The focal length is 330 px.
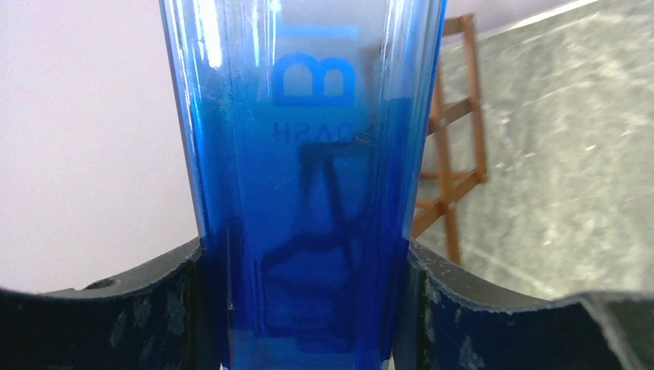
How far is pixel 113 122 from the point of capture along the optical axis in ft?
1.616

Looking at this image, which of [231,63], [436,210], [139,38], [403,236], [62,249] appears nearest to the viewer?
[231,63]

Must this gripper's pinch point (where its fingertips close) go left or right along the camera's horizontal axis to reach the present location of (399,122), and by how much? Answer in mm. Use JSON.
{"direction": "right", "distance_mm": 25}

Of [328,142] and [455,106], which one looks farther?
[455,106]

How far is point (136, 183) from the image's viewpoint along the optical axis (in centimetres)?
51.1

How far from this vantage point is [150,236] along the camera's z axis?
52.2cm

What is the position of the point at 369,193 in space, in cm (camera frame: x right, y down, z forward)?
(1.2, 0.2, 9.1)

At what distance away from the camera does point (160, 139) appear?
21.08 inches

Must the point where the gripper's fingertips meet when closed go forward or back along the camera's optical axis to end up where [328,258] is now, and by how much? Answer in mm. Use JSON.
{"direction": "back", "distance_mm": 52}

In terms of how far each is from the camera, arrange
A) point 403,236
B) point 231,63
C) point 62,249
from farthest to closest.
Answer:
1. point 62,249
2. point 403,236
3. point 231,63

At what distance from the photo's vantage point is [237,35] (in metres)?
0.076

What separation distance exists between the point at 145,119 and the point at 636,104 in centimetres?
67.4

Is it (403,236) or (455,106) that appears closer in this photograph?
(403,236)

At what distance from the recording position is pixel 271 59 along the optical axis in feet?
0.255

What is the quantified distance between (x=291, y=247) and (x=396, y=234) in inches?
1.19

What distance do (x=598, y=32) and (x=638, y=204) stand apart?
10.67 inches

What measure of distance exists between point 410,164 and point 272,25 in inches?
1.91

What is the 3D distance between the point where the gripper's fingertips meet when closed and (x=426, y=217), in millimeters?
278

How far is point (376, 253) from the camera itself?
3.84 inches

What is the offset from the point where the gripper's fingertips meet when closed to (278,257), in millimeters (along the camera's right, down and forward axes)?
(-8, 3, -53)

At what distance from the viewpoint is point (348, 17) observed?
0.246ft

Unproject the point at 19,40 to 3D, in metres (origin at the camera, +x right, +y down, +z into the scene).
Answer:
(-0.399, -0.191, 0.430)

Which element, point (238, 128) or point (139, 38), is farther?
point (139, 38)

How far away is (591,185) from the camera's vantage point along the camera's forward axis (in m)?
0.396

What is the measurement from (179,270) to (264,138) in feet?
0.133

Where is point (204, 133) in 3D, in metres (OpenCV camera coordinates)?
(-0.030, -0.013, 0.083)

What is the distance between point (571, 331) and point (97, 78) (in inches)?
23.56
